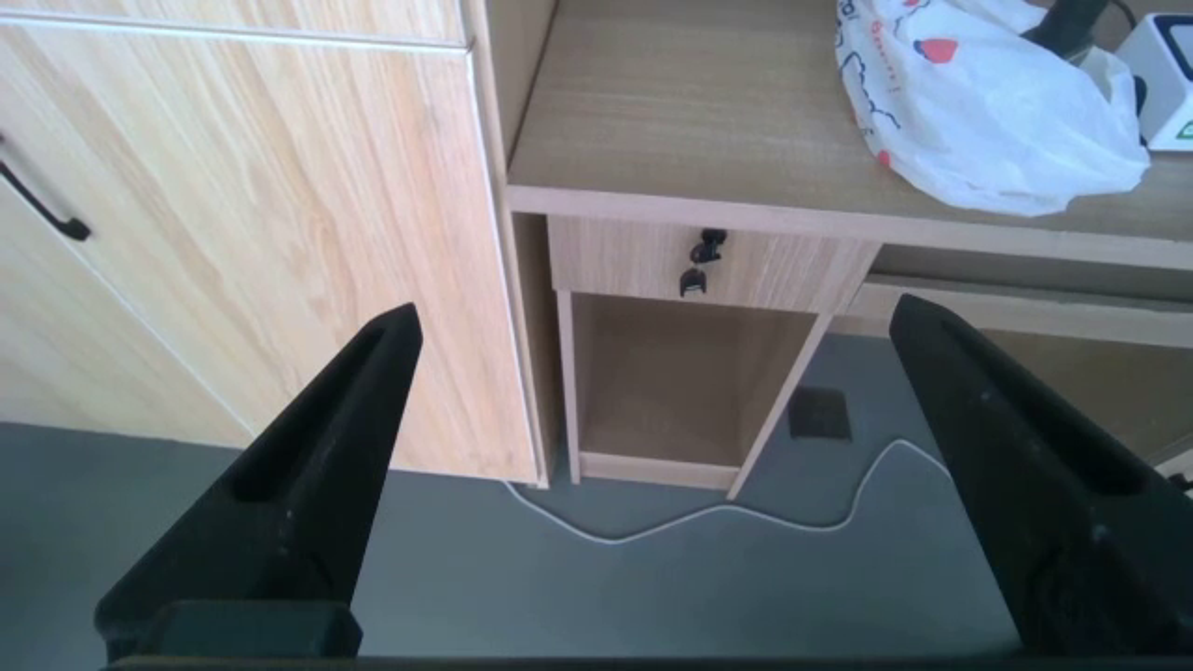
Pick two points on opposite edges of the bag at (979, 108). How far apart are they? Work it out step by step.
True size ≈ 23.3 cm
Edges: (854, 108), (1134, 108)
Size in pixels = 1134 − 854 = 280 px
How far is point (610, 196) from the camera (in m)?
0.49
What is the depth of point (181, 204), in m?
0.55
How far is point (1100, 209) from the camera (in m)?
0.49
